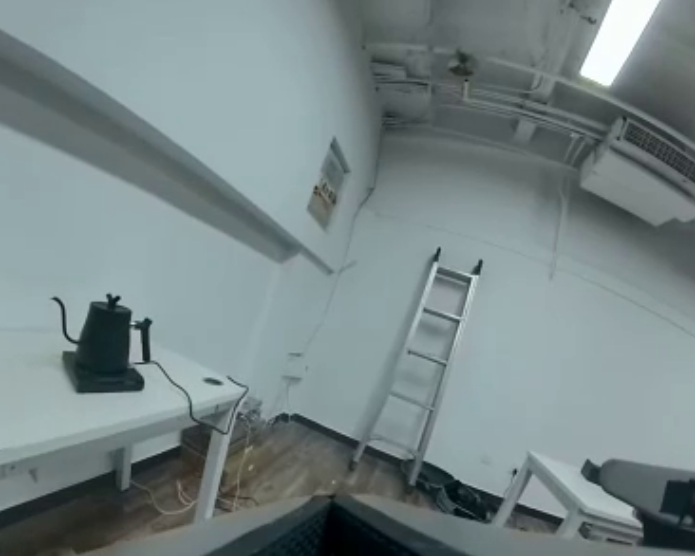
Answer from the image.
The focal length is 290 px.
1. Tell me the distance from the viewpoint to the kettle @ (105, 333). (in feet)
around 1.7 feet
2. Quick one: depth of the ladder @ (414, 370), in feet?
around 7.5 feet
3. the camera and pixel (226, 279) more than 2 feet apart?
yes
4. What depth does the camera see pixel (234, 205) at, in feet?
around 4.8 feet
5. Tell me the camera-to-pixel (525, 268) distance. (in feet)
around 7.5 feet
